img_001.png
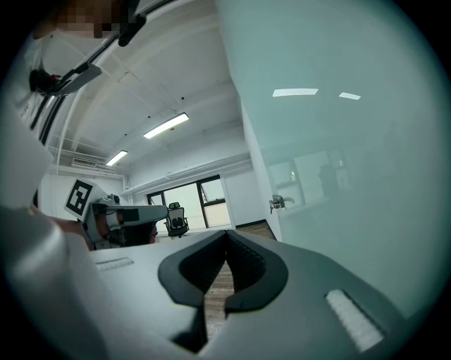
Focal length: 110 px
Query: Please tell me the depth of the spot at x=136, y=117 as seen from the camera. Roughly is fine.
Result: 1.9 m
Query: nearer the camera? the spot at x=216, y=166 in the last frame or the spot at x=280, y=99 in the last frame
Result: the spot at x=280, y=99 in the last frame
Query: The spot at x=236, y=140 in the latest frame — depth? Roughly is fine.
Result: 3.0 m
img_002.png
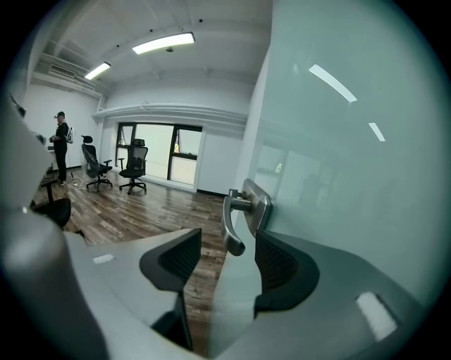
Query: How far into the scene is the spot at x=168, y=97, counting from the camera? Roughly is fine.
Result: 2.1 m
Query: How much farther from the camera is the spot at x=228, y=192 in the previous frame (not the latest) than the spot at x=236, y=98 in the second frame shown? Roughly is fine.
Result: 0.9 m
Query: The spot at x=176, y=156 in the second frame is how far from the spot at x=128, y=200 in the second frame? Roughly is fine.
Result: 1.6 m
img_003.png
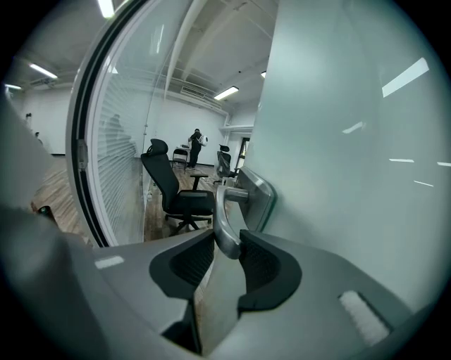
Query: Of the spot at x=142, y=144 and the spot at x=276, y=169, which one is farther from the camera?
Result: the spot at x=142, y=144
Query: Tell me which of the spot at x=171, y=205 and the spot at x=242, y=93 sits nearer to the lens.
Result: the spot at x=171, y=205
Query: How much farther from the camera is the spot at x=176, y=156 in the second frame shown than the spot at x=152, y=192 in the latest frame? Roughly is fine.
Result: 0.9 m
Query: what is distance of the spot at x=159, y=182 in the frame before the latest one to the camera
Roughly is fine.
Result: 2.7 m
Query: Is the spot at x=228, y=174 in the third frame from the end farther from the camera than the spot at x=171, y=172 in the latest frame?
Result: yes
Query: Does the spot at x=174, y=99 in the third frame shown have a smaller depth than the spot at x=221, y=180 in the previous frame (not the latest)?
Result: no
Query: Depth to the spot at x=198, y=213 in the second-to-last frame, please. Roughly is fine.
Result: 1.8 m
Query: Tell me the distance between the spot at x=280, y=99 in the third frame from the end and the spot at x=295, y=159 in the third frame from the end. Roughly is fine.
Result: 0.2 m
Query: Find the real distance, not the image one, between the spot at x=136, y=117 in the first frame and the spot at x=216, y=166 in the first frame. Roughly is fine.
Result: 2.4 m
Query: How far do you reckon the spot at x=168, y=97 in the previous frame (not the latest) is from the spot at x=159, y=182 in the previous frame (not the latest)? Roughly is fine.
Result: 2.2 m
